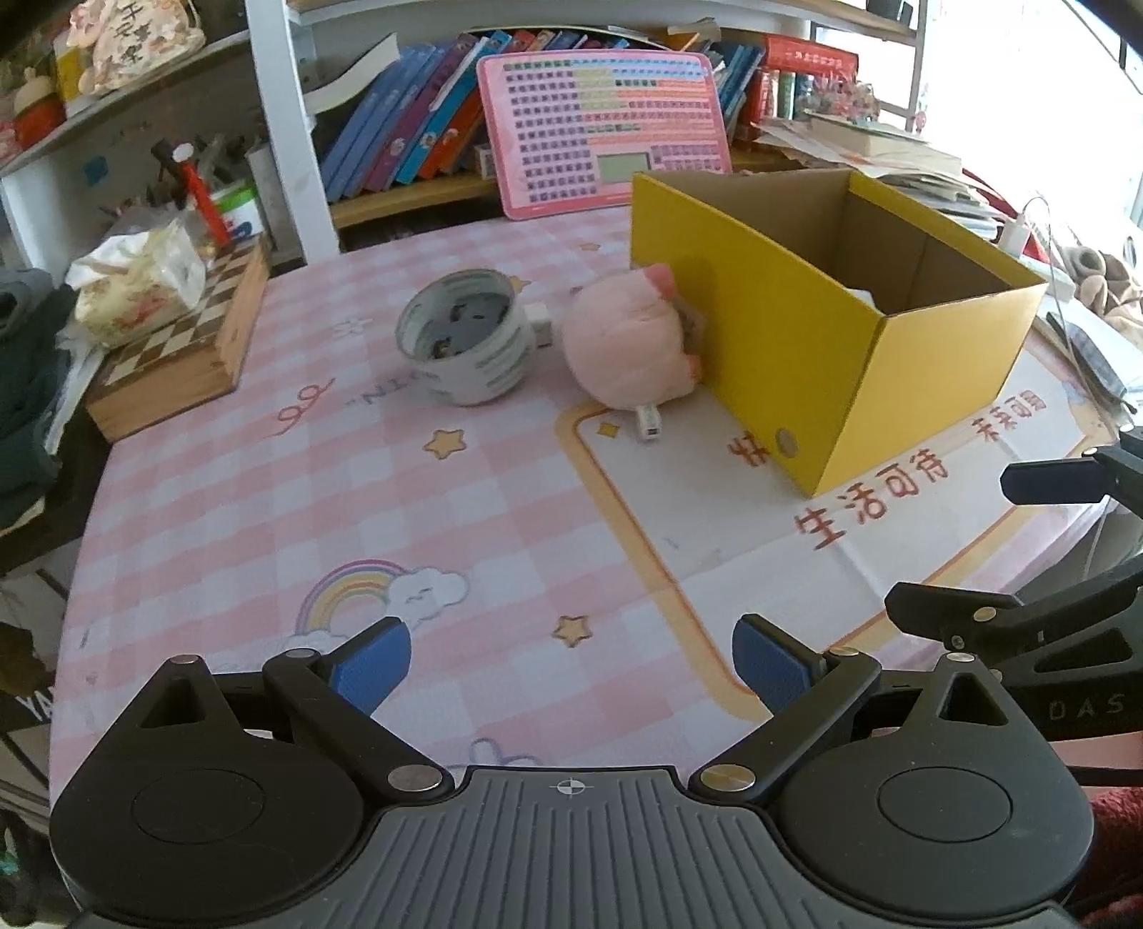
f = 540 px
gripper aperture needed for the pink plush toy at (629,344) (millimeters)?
68 millimeters.

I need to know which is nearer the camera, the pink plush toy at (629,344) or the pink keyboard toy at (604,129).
The pink plush toy.

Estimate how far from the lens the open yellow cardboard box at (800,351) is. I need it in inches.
9.7 inches.

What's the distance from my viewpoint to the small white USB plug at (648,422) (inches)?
12.0 inches.

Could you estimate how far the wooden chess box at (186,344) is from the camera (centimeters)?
33.7 centimeters.

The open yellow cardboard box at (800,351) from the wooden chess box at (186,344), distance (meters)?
0.441 meters.

